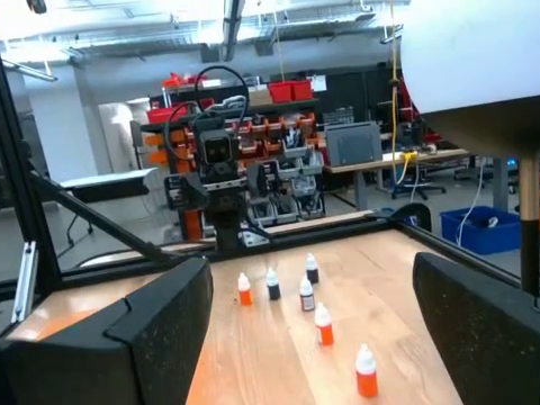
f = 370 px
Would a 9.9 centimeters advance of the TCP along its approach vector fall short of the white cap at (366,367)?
yes

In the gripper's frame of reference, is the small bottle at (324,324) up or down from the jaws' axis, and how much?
About 22.9 centimeters down.

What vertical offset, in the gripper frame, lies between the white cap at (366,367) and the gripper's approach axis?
Just 20.5 centimeters down.

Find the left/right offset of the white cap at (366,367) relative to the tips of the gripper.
Close to 6.9 centimeters to the right.

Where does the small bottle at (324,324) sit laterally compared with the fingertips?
It's 4.2 centimeters to the right.

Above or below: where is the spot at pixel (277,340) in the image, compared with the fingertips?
In the image, the spot at pixel (277,340) is below the fingertips.

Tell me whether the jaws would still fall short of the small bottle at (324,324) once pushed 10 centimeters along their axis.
yes

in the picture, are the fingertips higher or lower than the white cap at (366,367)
The fingertips are higher in the picture.

